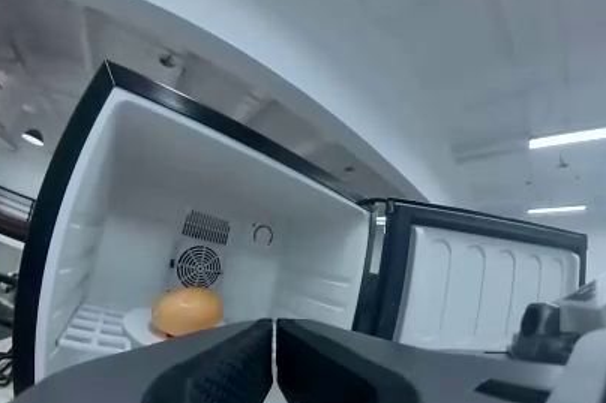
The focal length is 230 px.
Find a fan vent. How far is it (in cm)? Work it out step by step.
Position in the image: (200, 264)
Opposite edges: (176, 266), (221, 266)
Size in pixels = 221 − 176 = 45 px
True size ≈ 8.3 cm
Depth = focal length × true size ÷ size in pixels = 230 × 8.3 ÷ 45 = 42.4 cm
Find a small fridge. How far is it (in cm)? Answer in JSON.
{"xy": [159, 195], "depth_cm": 36.6}
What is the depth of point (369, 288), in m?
0.315
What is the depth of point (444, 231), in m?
0.290
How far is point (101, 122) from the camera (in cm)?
15.9
